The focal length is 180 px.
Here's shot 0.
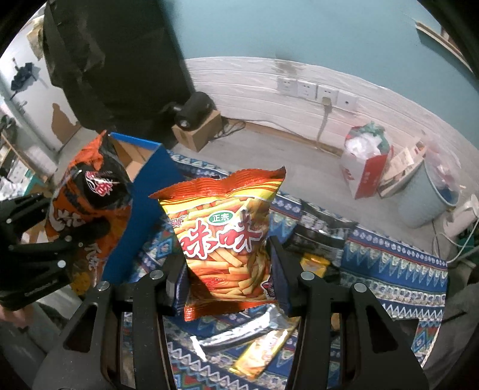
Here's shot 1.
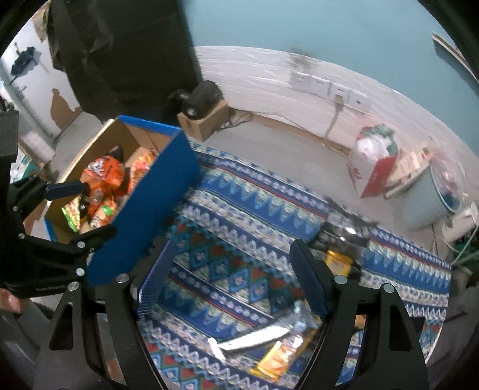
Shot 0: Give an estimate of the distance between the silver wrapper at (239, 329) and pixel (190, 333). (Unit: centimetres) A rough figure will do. Around 10 cm.
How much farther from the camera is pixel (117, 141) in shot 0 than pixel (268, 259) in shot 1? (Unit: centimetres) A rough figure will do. 13 cm.
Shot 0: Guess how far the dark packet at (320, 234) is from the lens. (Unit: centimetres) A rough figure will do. Around 24 cm.
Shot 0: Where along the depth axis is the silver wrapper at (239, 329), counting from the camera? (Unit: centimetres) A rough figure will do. Around 20 cm.
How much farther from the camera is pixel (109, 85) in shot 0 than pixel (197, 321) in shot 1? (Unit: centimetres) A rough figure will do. 30 cm.
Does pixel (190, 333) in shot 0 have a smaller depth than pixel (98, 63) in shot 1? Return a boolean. True
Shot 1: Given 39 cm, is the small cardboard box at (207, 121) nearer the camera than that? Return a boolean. False
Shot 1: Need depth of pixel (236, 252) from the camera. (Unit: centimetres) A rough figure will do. Around 28 cm.
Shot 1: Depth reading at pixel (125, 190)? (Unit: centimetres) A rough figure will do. Around 35 cm.
